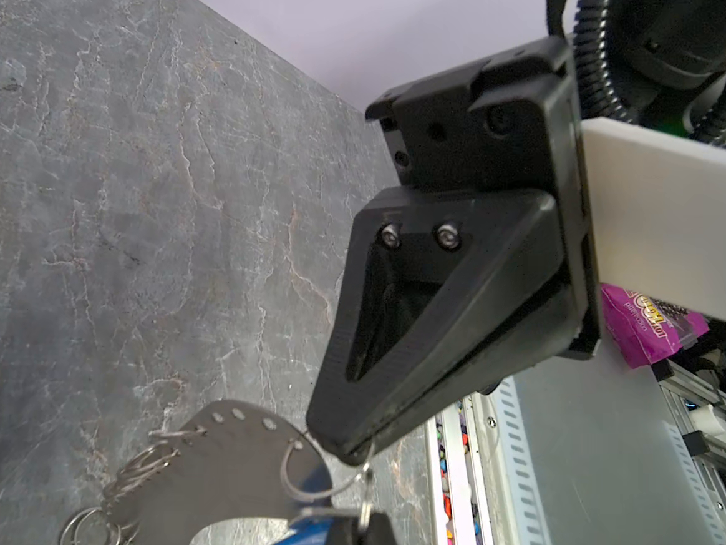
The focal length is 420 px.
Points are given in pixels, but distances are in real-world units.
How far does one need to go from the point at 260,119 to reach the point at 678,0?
1.198ft

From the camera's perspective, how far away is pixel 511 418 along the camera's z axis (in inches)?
16.30

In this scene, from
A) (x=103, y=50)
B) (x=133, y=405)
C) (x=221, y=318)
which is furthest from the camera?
(x=103, y=50)

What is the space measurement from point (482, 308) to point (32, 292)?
241mm

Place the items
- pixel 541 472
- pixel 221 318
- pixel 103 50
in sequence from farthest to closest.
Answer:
pixel 541 472
pixel 103 50
pixel 221 318

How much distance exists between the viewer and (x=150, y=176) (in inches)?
12.39

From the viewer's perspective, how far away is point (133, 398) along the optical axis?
0.224 metres

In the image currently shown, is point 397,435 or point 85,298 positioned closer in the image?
point 397,435

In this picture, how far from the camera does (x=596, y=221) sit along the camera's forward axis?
0.127 m

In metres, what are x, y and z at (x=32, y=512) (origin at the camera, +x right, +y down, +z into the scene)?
(-0.147, 0.099, 0.175)

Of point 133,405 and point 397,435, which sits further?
point 133,405

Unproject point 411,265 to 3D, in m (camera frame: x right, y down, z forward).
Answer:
(0.015, -0.002, 0.137)

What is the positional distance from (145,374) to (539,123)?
22.9 cm

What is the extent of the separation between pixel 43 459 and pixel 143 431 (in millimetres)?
44

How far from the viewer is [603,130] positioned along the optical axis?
0.378 feet

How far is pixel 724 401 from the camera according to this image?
0.760 metres

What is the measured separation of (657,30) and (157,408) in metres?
0.269

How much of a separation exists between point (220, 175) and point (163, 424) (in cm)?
20.3

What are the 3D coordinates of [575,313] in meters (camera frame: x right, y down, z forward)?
(0.065, 0.012, 0.130)

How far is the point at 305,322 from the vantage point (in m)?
0.325

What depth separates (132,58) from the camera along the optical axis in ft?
1.222

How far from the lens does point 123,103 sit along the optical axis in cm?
33.7
